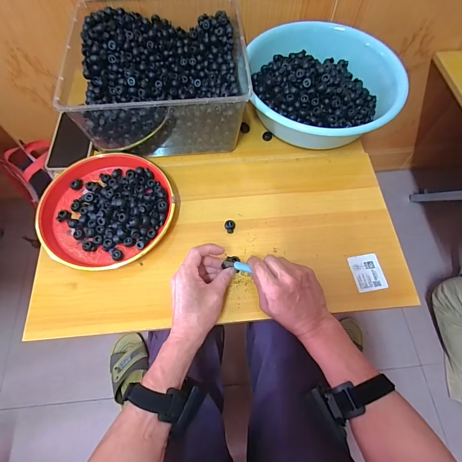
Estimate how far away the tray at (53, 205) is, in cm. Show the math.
Endpoints: (35, 211), (174, 211)
Actual size ≈ 23.9 cm
Size in pixels = 174 - 35 = 139 px
Focal length ≈ 310 px
Depth = focal length × actual size / size in pixels = 310 × 23.9 / 139 = 53.3 cm
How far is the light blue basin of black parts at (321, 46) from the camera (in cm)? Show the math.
Endpoints: (252, 94), (409, 93)
Actual size ≈ 29.5 cm
Size in pixels = √((409 - 252)² + (94 - 93)²) = 157 px
Depth = focal length × actual size / size in pixels = 310 × 29.5 / 157 = 58.2 cm
